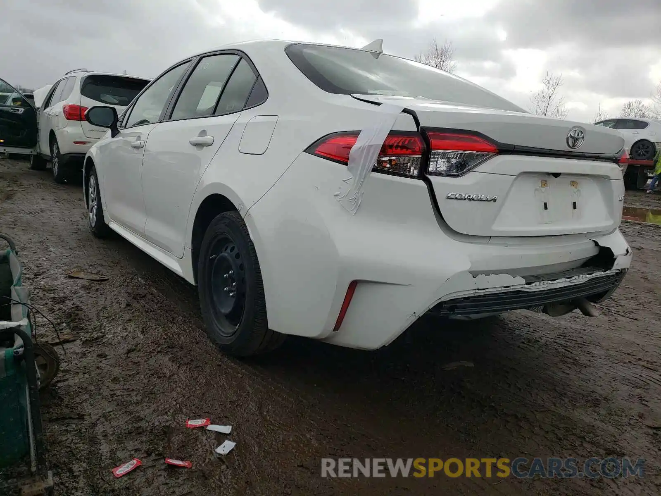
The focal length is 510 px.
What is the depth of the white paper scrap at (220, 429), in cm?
214.5
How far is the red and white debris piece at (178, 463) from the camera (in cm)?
192.6
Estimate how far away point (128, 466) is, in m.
1.881
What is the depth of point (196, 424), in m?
2.176
